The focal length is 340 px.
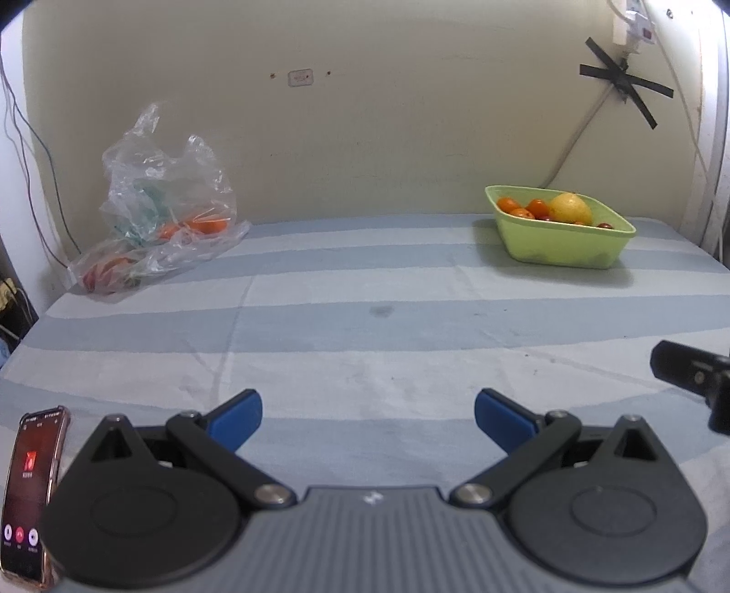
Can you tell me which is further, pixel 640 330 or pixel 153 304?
pixel 153 304

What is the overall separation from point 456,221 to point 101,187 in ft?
2.057

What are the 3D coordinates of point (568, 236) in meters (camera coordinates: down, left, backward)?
(-0.082, -0.208, -0.312)

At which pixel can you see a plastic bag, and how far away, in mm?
[160, 214], 422 mm

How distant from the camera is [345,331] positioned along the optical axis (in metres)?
0.281

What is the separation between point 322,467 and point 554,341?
20.2 cm

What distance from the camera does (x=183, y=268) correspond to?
0.399 meters

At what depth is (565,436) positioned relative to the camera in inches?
2.97

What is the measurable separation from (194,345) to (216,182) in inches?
11.00

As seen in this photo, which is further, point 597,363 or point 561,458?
point 597,363

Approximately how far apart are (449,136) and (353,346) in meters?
0.365

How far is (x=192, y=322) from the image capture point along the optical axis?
30.6 centimetres

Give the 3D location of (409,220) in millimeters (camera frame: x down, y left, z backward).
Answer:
(-138, -54, -487)

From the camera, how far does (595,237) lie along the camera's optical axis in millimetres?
304

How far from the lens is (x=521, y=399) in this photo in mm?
210

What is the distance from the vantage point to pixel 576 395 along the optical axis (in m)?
0.205

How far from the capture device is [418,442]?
19.4 centimetres

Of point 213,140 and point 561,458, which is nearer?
point 561,458
